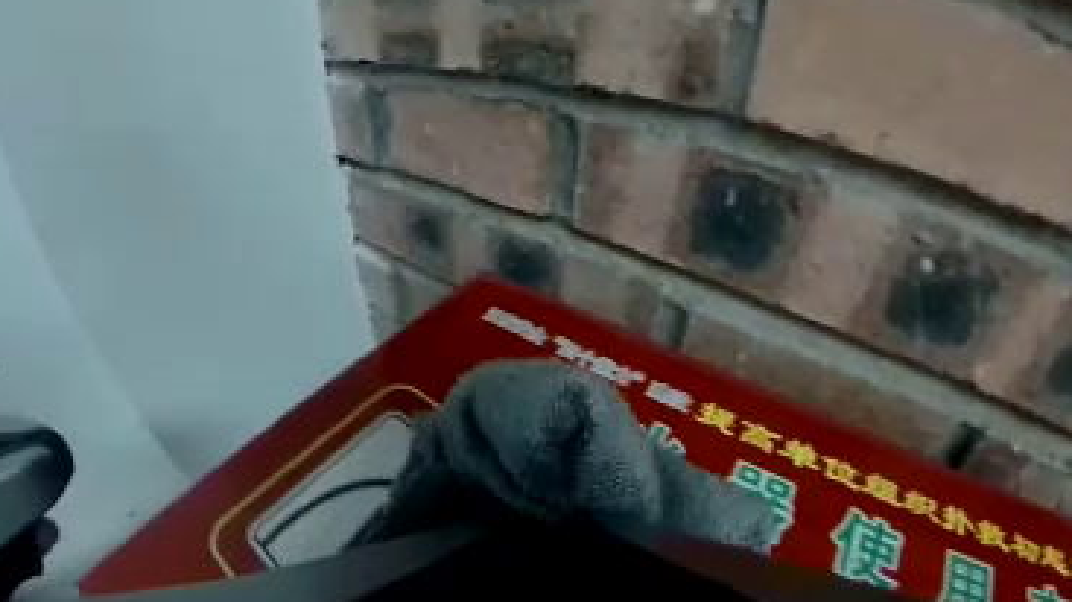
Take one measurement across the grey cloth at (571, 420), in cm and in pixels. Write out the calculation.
Actual size ≈ 3.8 cm
Edge pixels: (569, 520), (573, 365)
Apparent size = √((573 - 569)² + (520 - 365)²) = 155 px
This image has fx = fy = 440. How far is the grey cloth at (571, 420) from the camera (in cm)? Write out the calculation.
Depth = focal length · actual size / apparent size = 440 · 3.8 / 155 = 10.8 cm
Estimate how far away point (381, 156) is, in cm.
24.2
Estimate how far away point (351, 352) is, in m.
0.35
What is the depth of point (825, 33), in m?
0.10
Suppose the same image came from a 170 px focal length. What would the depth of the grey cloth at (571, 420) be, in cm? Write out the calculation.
Depth = focal length · actual size / apparent size = 170 · 3.8 / 155 = 4.2 cm
